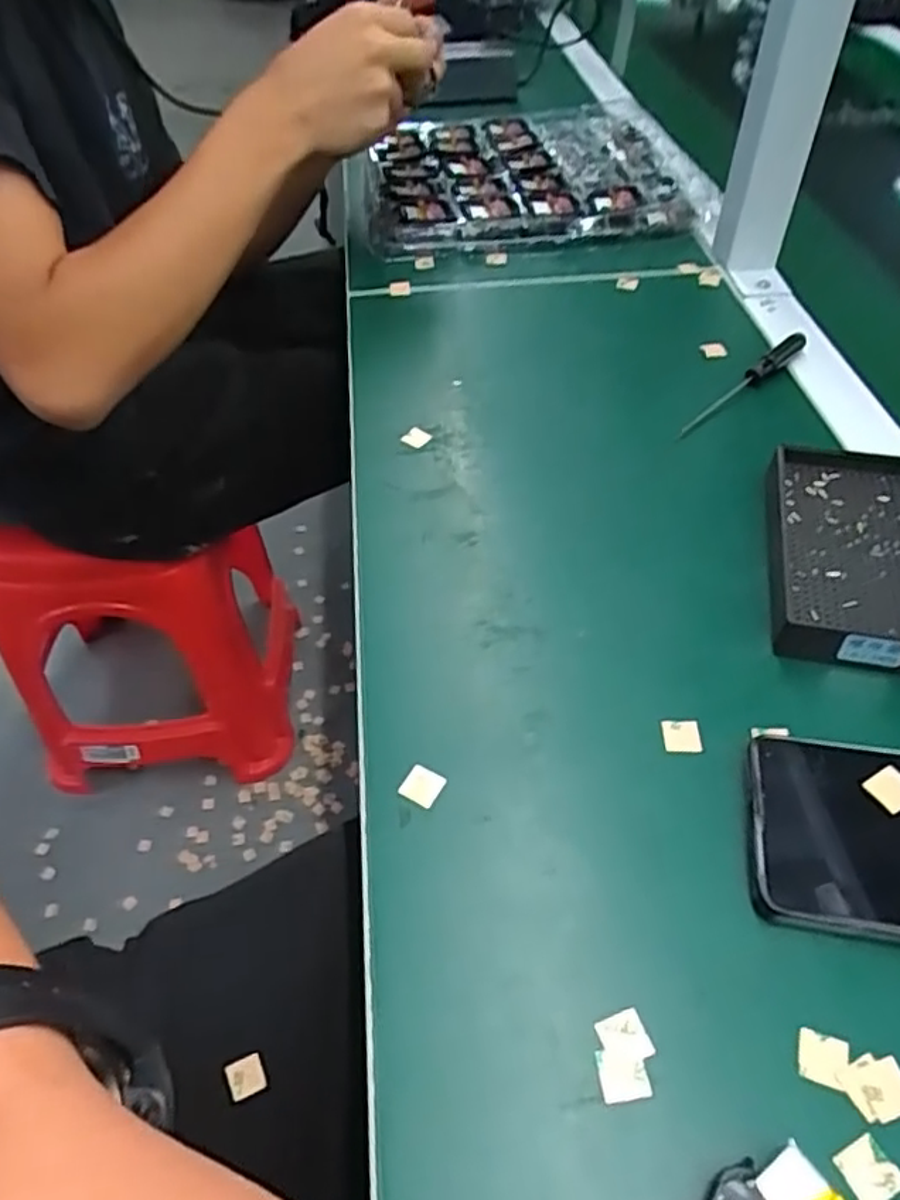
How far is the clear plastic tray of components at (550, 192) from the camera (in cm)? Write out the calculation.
Edge pixels: (365, 207), (680, 180)
True span parallel to the image plane: about 29.7 cm
Apparent span = sqrt((680 - 365)^2 + (207 - 180)^2) = 316 px
Focal length: about 800 px
Depth = focal length * true span / apparent span = 800 * 29.7 / 316 = 75.2 cm
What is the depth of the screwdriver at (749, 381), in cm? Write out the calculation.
Edge pixels: (683, 438), (803, 335)
True span parallel to the image plane: about 10.4 cm
Apparent span = sqrt((803 - 683)^2 + (438 - 335)^2) = 158 px
Depth = focal length * true span / apparent span = 800 * 10.4 / 158 = 52.7 cm
